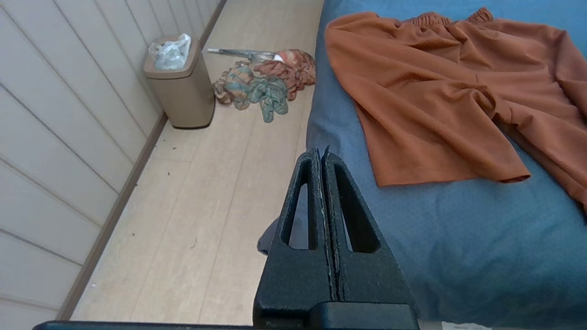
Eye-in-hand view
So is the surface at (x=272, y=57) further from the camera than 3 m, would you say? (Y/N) N.
